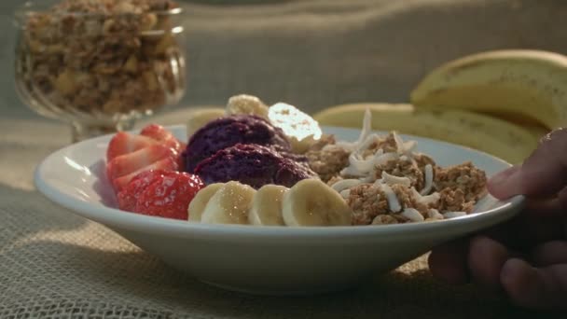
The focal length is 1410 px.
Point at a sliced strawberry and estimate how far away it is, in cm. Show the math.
Position in the image: (169, 195)
Endpoints: (134, 211), (201, 181)
Apparent size = sqrt((201 - 134)^2 + (211 - 181)^2) = 73 px
Actual size: about 3.5 cm
Distance = focal length * actual size / apparent size = 1410 * 3.5 / 73 = 67.6 cm
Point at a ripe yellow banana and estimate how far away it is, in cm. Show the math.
Position in the image: (438, 126)
Endpoints: (317, 113), (535, 143)
Apparent size = sqrt((535 - 317)^2 + (143 - 113)^2) = 220 px
Actual size: about 14.8 cm
Distance = focal length * actual size / apparent size = 1410 * 14.8 / 220 = 94.9 cm
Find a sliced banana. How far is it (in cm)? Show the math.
Position in the image: (314, 205)
Endpoints: (283, 200), (351, 211)
Apparent size = sqrt((351 - 283)^2 + (211 - 200)^2) = 69 px
Actual size: about 3.1 cm
Distance = focal length * actual size / apparent size = 1410 * 3.1 / 69 = 63.3 cm
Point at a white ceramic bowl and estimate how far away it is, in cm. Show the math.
Position in the image: (266, 245)
Endpoints: (38, 186), (512, 215)
Apparent size = sqrt((512 - 38)^2 + (215 - 186)^2) = 475 px
Actual size: about 20.9 cm
Distance = focal length * actual size / apparent size = 1410 * 20.9 / 475 = 62.0 cm
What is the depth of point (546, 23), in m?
1.28
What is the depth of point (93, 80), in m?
0.92
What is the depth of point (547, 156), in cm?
65.5
